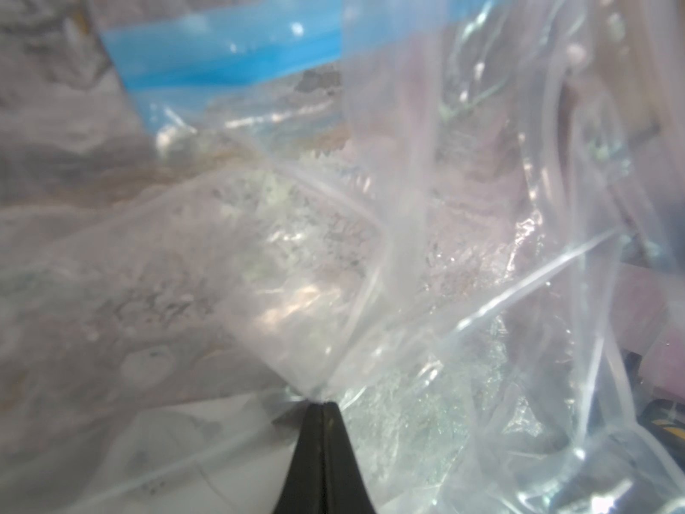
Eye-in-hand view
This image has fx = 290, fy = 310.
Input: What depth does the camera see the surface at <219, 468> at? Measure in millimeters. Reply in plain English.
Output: The surface at <219, 468> has a depth from the camera of 82 mm.
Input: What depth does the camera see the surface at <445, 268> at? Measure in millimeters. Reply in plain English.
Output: The surface at <445, 268> has a depth from the camera of 118 mm.
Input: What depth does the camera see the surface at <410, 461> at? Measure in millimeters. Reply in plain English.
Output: The surface at <410, 461> has a depth from the camera of 140 mm.
